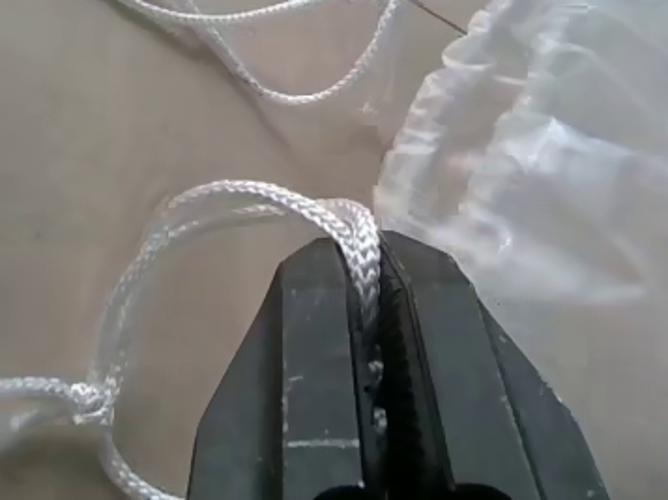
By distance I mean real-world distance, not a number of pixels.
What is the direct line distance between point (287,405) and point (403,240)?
about 0.032 m
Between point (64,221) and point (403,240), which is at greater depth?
point (64,221)
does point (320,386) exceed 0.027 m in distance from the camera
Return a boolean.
true
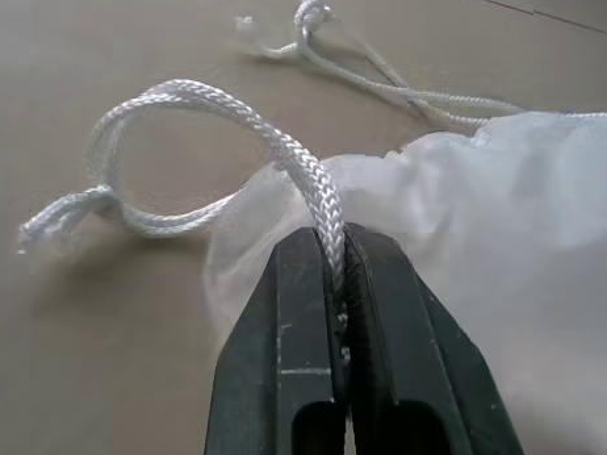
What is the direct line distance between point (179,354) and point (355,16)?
about 0.155 m
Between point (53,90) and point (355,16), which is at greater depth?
point (355,16)
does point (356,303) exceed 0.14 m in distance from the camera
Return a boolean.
false
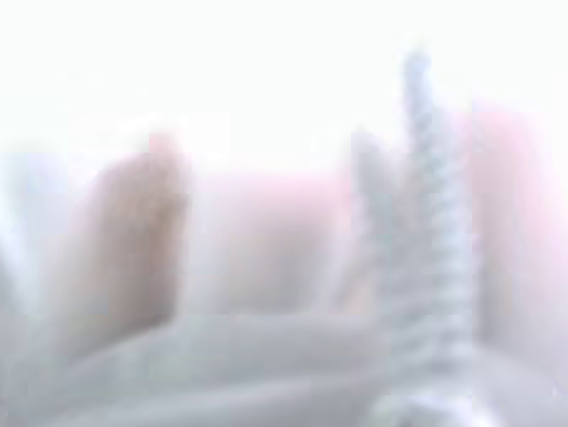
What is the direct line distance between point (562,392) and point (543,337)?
about 0.015 m
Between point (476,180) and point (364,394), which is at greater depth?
point (476,180)
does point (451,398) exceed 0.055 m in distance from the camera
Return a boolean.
true
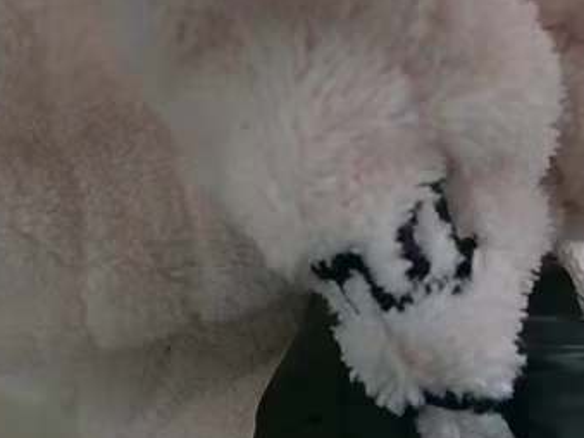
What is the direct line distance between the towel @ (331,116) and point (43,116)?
about 0.040 m
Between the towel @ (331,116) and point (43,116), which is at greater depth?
point (43,116)
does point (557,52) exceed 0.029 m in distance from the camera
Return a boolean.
true
